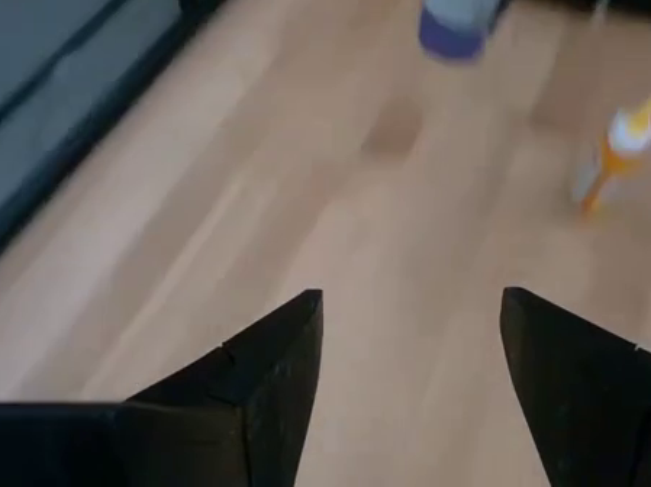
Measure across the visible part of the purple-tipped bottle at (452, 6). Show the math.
Physical span ≈ 3.4 cm
Edge pixels: (425, 1), (495, 15)
Span in pixels = √((495 - 425)² + (15 - 1)²) = 71 px
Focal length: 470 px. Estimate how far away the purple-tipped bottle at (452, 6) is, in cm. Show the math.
Depth = focal length × physical span / span in pixels = 470 × 3.4 / 71 = 22.5 cm
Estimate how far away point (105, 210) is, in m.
0.428
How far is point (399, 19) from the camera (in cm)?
54.2
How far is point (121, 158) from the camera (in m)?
0.456
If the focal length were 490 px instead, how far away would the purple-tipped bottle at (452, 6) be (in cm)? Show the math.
Depth = focal length × physical span / span in pixels = 490 × 3.4 / 71 = 23.5 cm
